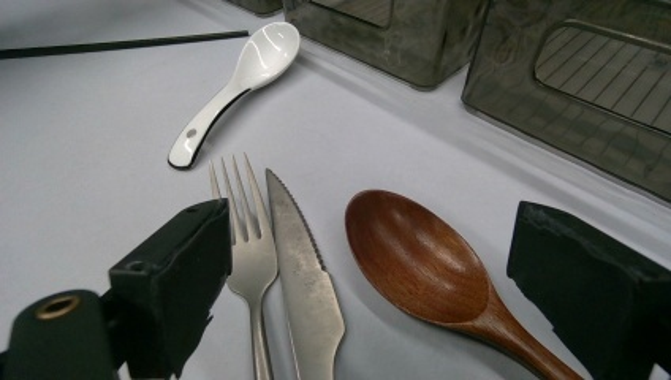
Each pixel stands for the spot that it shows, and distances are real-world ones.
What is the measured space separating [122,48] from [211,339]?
0.909 ft

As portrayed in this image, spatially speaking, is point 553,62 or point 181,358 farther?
point 553,62

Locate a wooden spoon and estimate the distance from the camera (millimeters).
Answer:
(420,262), 133 millimeters

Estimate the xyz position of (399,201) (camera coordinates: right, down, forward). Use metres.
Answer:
(0.027, 0.005, 0.147)

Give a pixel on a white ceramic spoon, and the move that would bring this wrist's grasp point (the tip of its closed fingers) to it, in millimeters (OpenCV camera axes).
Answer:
(238, 72), offset (-75, -87, 121)

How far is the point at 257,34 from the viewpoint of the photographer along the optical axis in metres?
0.247

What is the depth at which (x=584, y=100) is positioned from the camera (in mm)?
158

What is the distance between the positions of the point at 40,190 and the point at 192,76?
0.399ft

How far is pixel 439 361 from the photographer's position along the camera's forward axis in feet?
0.395

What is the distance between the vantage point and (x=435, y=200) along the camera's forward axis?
167mm

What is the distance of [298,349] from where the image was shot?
4.88 inches

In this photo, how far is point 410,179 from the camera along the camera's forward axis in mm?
176

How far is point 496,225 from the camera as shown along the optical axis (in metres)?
0.156

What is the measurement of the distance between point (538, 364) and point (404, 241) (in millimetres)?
60

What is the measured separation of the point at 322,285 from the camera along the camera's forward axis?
0.140 m

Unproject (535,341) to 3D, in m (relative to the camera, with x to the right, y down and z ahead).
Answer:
(0.068, 0.051, 0.116)

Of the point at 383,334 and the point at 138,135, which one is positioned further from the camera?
the point at 138,135

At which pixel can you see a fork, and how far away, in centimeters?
(252, 254), 15.1 centimeters

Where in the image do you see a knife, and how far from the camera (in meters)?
(306, 268), 0.145 meters

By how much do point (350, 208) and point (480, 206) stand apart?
0.065 meters

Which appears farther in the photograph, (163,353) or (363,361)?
(363,361)
